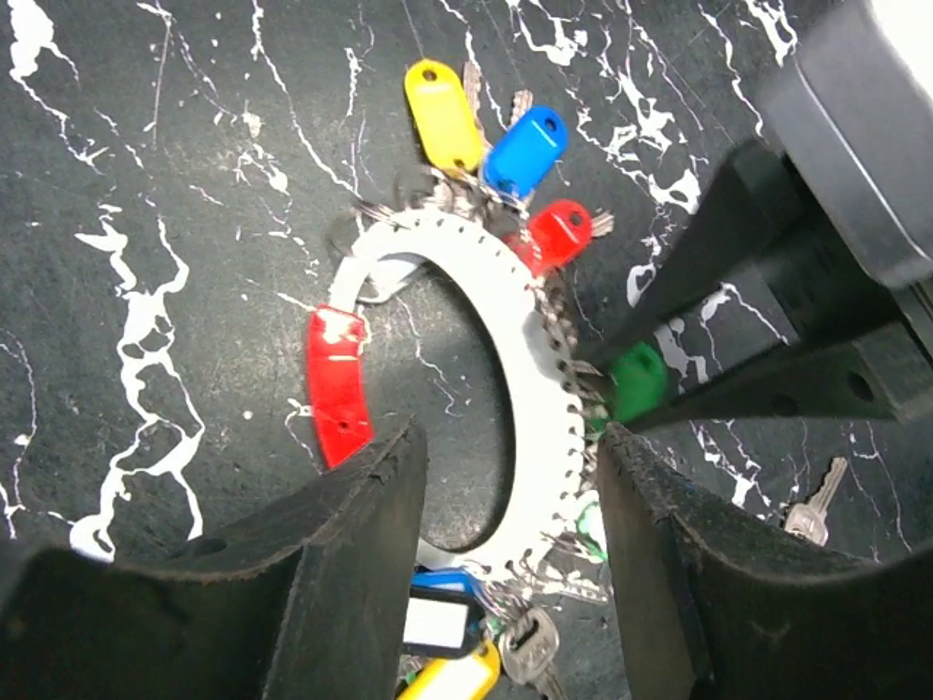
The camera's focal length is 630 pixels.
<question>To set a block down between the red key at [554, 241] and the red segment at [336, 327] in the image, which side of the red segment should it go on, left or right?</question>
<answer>Right</answer>
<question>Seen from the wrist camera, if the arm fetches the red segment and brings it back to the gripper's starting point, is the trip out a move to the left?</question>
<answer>Yes</answer>
